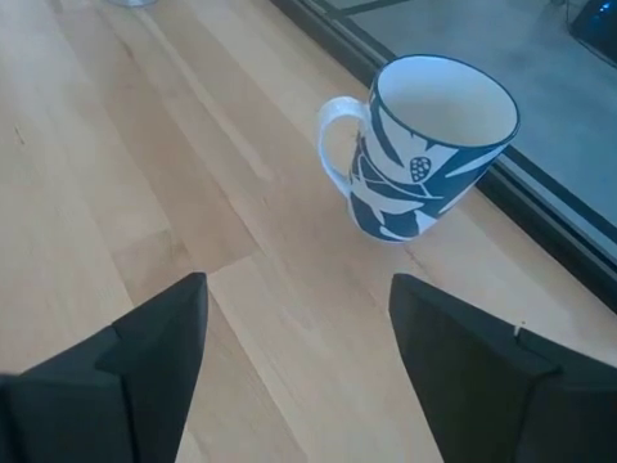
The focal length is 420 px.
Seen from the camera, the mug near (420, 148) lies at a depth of 9.0 inches.
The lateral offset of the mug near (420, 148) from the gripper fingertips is 3.1 inches to the right.
